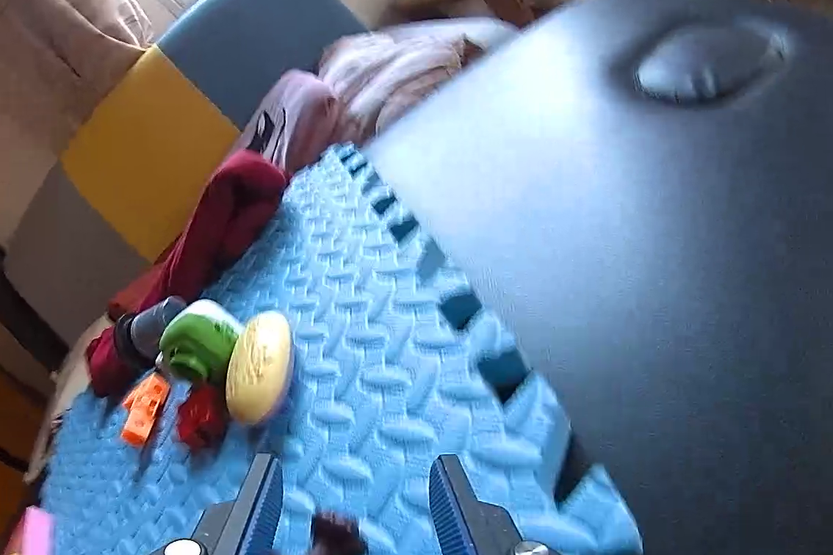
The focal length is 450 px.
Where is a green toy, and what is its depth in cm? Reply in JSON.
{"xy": [197, 341], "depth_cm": 27.0}
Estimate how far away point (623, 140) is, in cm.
22.9
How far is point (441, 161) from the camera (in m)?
0.332
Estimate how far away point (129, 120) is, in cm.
86.1
